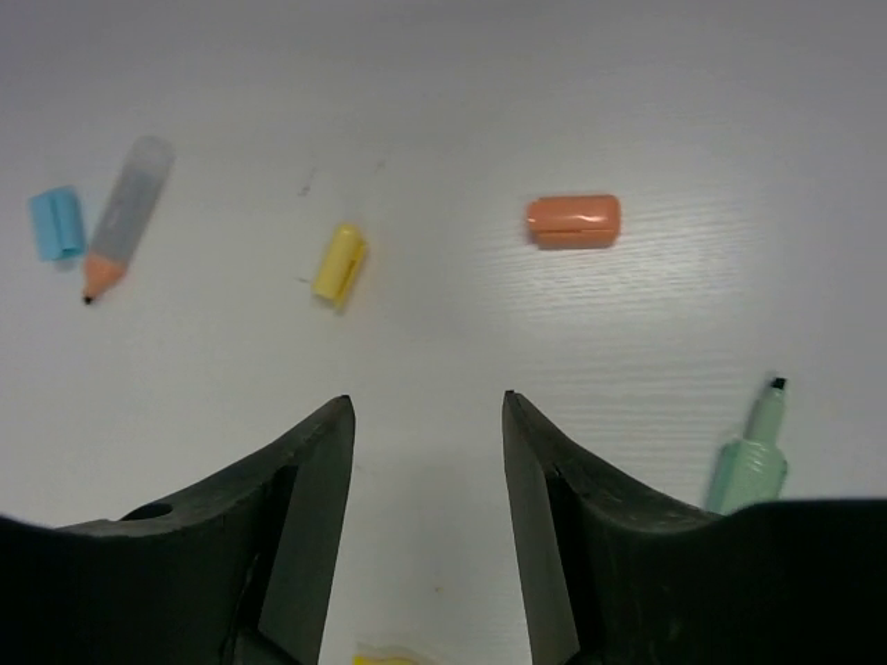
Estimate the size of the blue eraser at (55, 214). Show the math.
Physical size ≈ 4.1 cm
Endpoints: (52, 190), (62, 259)
Size in pixels = sqrt((62 - 52)^2 + (259 - 190)^2) = 70 px
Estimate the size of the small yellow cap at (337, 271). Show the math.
Physical size ≈ 4.0 cm
Endpoints: (326, 299), (356, 227)
Size in pixels = sqrt((356 - 326)^2 + (299 - 227)^2) = 78 px
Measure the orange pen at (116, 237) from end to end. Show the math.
Physical size ≈ 10.7 cm
Endpoints: (88, 304), (159, 138)
Size in pixels = sqrt((159 - 88)^2 + (304 - 138)^2) = 181 px
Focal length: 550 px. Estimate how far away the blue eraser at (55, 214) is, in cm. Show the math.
Depth = focal length * physical size / size in pixels = 550 * 4.1 / 70 = 32.2 cm
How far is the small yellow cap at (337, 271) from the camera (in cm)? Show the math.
Depth = focal length * physical size / size in pixels = 550 * 4.0 / 78 = 28.2 cm
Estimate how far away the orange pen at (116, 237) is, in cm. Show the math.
Depth = focal length * physical size / size in pixels = 550 * 10.7 / 181 = 32.5 cm
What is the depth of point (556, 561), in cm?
7.8
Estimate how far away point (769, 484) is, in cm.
24.4
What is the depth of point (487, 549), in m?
0.275
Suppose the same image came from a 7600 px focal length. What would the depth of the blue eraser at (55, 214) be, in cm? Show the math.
Depth = focal length * physical size / size in pixels = 7600 * 4.1 / 70 = 445.1 cm
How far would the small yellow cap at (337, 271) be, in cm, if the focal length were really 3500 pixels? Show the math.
Depth = focal length * physical size / size in pixels = 3500 * 4.0 / 78 = 179.5 cm
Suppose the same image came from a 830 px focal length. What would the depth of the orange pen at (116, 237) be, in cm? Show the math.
Depth = focal length * physical size / size in pixels = 830 * 10.7 / 181 = 49.1 cm
